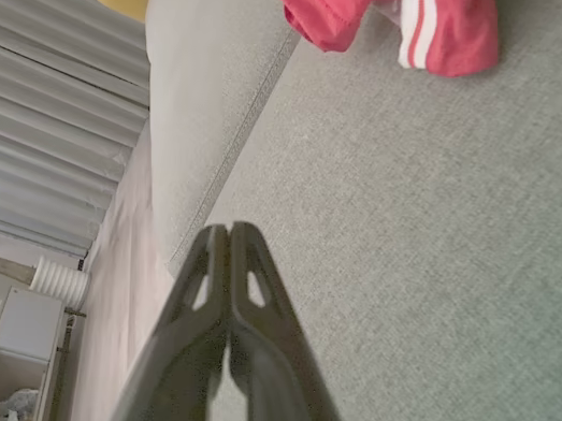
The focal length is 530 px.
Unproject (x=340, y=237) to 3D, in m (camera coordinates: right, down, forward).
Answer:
(0.025, 0.012, 0.237)

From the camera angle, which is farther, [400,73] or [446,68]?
[400,73]

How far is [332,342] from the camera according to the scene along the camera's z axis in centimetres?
21.7

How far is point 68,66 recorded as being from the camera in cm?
351.9

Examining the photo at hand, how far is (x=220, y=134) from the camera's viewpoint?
0.62 meters

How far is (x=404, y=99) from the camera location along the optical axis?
0.23m

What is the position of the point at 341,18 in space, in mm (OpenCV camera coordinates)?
(26, -85, 236)

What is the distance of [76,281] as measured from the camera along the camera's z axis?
3444 millimetres

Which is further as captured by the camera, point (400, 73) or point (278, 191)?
point (278, 191)

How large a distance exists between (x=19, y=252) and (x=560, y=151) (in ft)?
13.63

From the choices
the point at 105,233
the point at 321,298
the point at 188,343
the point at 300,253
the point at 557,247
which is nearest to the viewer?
the point at 188,343

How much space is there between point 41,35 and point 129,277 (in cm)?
200.2

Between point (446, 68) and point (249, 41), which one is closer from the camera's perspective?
point (446, 68)

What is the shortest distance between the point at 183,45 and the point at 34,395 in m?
2.40

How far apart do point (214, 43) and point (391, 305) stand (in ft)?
1.87

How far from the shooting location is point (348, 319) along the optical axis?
21.3 centimetres

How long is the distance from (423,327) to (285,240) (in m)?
0.11

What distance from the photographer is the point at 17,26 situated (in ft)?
10.95

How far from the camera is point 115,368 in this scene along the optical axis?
208.8 centimetres

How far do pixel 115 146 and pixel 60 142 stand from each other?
1.310 feet

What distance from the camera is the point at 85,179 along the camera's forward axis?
12.837 feet

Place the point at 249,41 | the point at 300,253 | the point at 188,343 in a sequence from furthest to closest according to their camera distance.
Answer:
the point at 249,41 → the point at 300,253 → the point at 188,343

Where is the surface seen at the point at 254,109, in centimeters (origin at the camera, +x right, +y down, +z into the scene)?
(-3.1, -11.4, 58.7)
